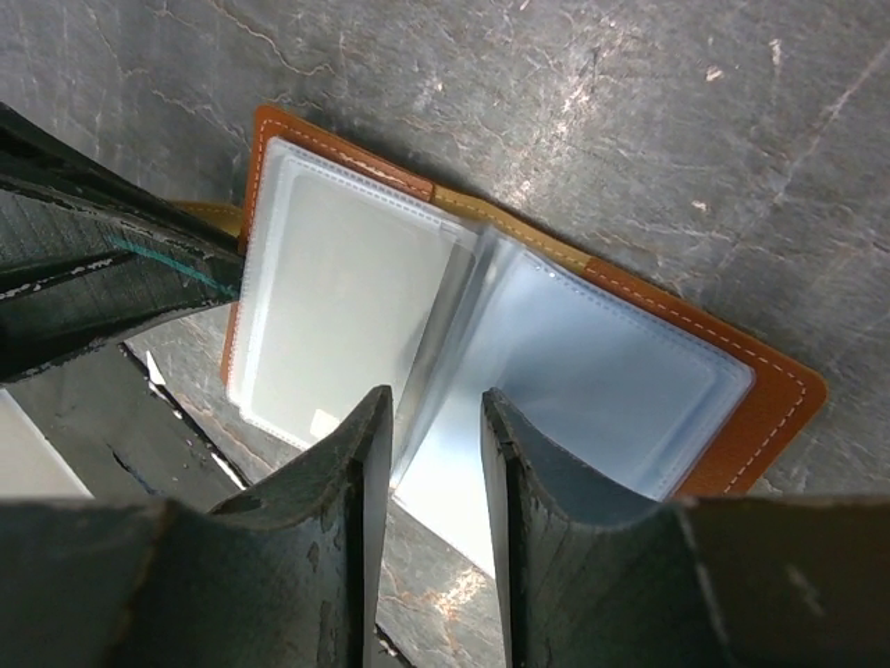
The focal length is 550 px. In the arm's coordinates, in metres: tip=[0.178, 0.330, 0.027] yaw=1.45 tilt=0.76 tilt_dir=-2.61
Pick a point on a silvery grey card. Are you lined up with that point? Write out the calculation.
Silvery grey card: at (334, 299)
Spot straight below the gripper: (459, 383)
Offset right in the picture ≈ -0.037 m
Offset up in the picture ≈ 0.024 m
Picture right, in the arm's axes = (cos(yaw), sin(yaw)) = (cos(1.45), sin(1.45)) = (0.121, 0.993)
Picture up, in the arm's axes = (-sin(yaw), cos(yaw)) = (-0.993, 0.121)
Move = offset right · picture right + offset up · picture up = -0.037 · (0.121, 0.993) + 0.024 · (-0.993, 0.121) = (-0.028, -0.034) m
Target = tip + move = (0.178, 0.330) + (-0.028, -0.034) = (0.150, 0.296) m
Length of the move = √((-0.028)² + (-0.034)²) = 0.044 m
Lined up (within 0.02 m)? 0.044 ≥ 0.02, so no
